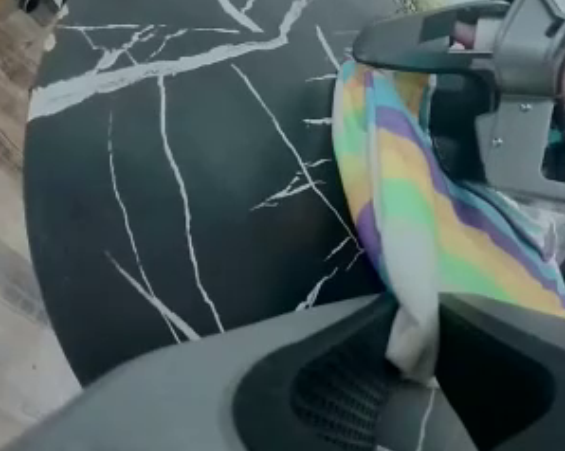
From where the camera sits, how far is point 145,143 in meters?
0.107

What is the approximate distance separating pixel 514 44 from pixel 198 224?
0.148 meters

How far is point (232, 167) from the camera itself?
125 millimetres

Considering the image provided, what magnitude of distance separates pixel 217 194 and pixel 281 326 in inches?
2.15

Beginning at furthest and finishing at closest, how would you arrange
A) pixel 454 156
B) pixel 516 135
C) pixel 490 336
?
pixel 454 156 → pixel 516 135 → pixel 490 336

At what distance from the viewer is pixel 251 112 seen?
13.8 centimetres

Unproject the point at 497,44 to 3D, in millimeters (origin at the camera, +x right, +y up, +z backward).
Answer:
(88, 78, -82)

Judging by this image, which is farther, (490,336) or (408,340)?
(408,340)

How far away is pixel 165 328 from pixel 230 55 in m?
0.124

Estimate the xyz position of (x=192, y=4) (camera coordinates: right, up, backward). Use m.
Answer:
(-0.058, 0.110, -0.133)

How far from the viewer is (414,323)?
9.8 centimetres

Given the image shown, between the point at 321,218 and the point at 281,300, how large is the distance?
0.144 ft

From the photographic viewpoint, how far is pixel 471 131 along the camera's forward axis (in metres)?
0.137

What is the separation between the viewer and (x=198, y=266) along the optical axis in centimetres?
10.6

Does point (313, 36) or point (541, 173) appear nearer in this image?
point (541, 173)

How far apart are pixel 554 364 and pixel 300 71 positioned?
187mm

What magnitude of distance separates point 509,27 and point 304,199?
127mm

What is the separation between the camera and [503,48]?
0.081 meters

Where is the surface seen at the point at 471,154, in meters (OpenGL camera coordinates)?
(0.110, 0.040, -0.141)

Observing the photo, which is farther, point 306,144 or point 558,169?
point 306,144

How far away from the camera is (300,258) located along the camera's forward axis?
0.421 ft

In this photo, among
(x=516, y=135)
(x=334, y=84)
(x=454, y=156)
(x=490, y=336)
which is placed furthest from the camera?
(x=334, y=84)

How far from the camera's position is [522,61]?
0.253 ft
